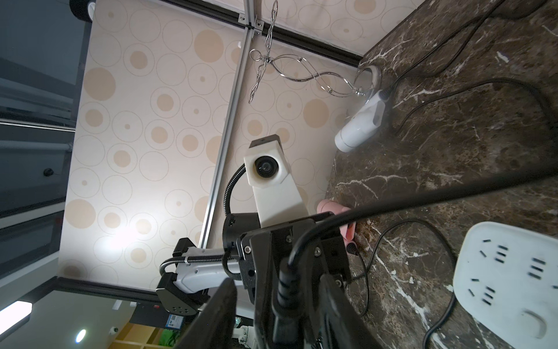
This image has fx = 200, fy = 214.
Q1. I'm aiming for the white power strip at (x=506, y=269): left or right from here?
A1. Right

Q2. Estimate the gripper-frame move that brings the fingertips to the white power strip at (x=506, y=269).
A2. 8.7 in right / 2.9 in down / 2.7 in forward

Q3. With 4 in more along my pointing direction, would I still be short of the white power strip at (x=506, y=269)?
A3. No

